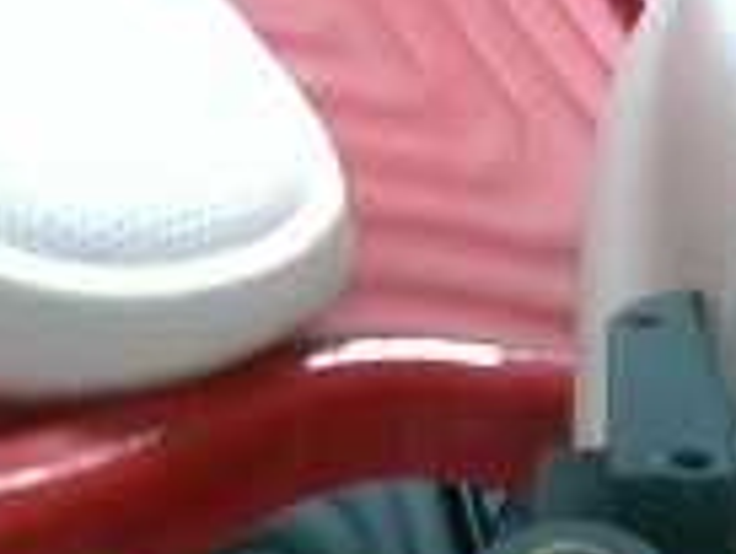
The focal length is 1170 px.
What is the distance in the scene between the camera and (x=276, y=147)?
0.196 meters

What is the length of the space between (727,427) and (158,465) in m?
0.092

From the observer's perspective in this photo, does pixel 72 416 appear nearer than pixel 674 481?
No

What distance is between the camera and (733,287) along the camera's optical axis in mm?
106

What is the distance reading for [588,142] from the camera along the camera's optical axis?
26.5 cm

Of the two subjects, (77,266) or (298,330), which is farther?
(298,330)

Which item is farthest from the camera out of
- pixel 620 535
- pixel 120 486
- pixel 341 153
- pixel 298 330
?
pixel 341 153

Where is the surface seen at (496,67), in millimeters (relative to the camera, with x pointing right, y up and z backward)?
(31, 49, -279)

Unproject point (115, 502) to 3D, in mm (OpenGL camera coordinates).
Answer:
(-31, -29, -155)

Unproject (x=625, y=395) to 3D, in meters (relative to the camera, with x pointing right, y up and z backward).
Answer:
(0.021, -0.009, -0.093)

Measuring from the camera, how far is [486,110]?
0.265 m

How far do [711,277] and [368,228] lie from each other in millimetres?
109

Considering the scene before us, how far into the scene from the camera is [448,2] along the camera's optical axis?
0.963ft

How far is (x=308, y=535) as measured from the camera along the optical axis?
0.398 meters

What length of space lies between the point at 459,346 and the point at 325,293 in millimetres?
24

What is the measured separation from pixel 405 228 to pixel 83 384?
0.079 m

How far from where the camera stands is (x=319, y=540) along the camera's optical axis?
15.65 inches

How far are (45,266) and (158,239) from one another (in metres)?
0.016

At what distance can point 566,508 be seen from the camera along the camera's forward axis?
0.285 feet

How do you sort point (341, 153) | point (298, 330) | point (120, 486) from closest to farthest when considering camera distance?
1. point (120, 486)
2. point (298, 330)
3. point (341, 153)

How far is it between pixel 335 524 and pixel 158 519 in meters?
0.249

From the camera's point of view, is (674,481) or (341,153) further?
(341,153)

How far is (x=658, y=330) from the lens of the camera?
10.6cm
